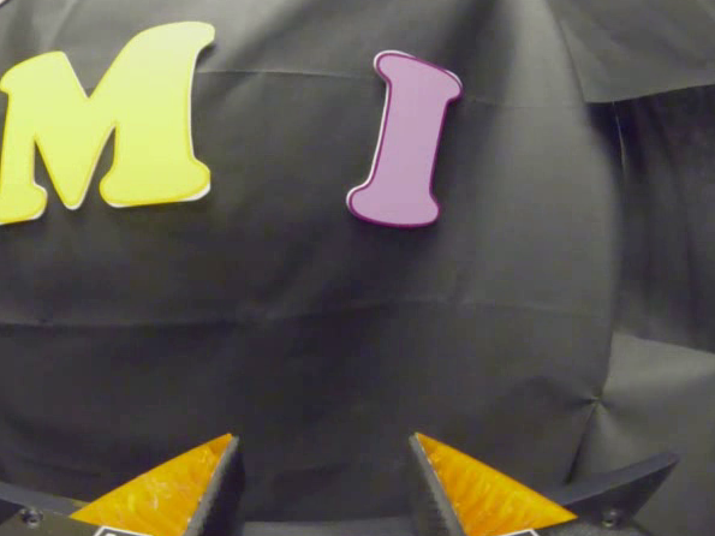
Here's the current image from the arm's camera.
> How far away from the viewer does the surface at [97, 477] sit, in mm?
440 mm.
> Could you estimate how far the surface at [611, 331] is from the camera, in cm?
Around 48.4 cm.
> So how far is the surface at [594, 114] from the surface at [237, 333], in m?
It's about 0.640 m.
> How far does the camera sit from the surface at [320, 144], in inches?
It's 18.5 in away.
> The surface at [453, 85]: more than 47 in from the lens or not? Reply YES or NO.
NO
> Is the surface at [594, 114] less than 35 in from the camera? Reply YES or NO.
YES
